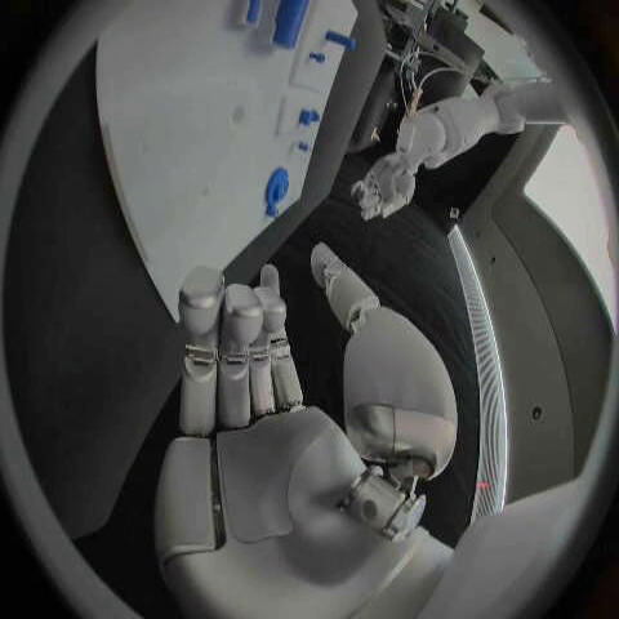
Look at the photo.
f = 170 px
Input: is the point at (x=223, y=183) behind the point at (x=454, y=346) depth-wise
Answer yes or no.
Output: No
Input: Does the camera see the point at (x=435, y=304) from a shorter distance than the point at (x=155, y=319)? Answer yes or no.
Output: No
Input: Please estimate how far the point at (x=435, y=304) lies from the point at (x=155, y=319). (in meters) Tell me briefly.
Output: The straight-line distance between the point at (x=435, y=304) and the point at (x=155, y=319) is 1.499 metres.
